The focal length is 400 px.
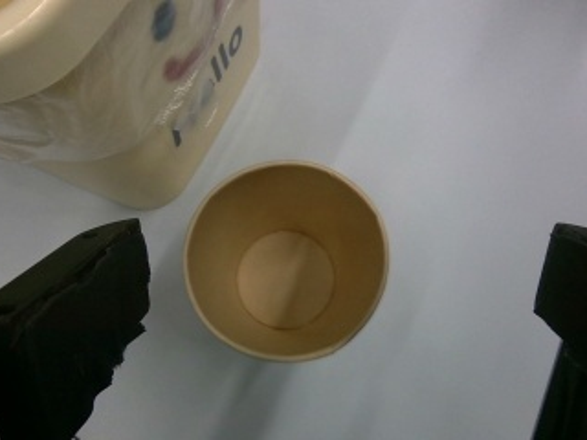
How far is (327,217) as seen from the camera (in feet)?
0.621

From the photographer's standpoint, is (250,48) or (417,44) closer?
(250,48)

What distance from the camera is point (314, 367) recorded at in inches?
8.31

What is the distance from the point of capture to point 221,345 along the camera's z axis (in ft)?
0.698

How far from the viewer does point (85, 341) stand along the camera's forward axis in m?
0.065

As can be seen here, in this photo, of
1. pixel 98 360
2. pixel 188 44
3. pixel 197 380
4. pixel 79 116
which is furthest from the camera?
pixel 197 380

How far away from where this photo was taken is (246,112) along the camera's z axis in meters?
0.246

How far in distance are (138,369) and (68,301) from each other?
0.548 feet

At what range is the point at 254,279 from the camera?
22.1 centimetres

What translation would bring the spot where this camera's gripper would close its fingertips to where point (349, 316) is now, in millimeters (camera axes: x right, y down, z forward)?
(10, 31, 45)

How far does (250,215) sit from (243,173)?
41 mm

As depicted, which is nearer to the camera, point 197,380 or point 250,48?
point 197,380

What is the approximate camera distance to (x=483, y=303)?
22.1cm

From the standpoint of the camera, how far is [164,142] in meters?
0.177

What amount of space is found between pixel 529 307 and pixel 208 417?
0.186 m

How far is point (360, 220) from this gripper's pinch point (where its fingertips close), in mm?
53

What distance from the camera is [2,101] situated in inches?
3.95

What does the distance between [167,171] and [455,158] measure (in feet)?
0.552

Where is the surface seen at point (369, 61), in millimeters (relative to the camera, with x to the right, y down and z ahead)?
(50, -103, 257)

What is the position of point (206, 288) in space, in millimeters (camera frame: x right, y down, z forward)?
(-34, 27, 157)

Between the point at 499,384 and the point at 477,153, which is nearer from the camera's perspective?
the point at 499,384

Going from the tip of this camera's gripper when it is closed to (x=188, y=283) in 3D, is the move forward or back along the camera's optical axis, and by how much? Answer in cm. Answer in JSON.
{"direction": "forward", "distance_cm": 2.4}

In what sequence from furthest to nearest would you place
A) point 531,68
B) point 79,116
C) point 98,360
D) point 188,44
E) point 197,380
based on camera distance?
1. point 531,68
2. point 197,380
3. point 188,44
4. point 79,116
5. point 98,360

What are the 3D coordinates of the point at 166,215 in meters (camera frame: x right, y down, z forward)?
(-0.072, -0.003, 0.229)

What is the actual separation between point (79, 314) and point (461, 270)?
208mm

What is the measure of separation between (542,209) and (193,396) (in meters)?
0.226

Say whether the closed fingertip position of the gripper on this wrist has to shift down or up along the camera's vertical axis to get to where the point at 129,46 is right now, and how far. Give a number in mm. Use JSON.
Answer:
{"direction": "up", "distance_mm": 61}
